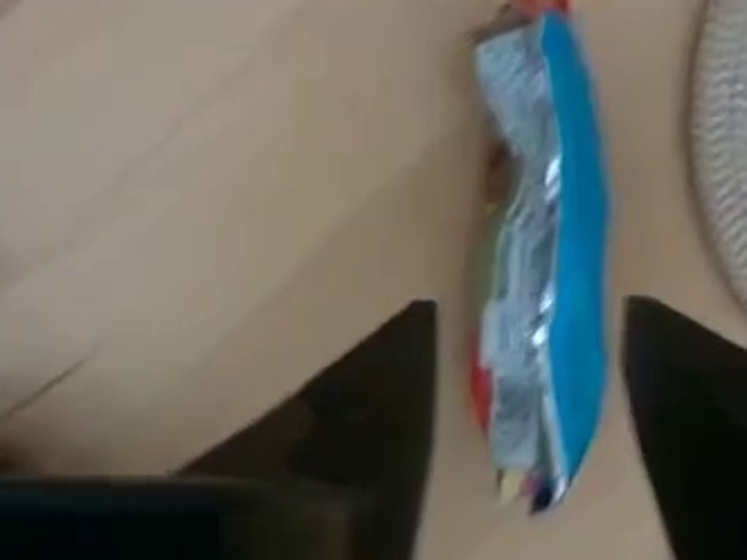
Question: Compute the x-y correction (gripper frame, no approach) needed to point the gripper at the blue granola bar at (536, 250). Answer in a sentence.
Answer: Aligning the claw with the blue granola bar at (536, 250) in the tool frame takes 0.014 metres to the right and 0.020 metres down.

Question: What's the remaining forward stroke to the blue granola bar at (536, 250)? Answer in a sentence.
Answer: Along the tool axis, the blue granola bar at (536, 250) sits beyond the tool tip by 0.075 metres.

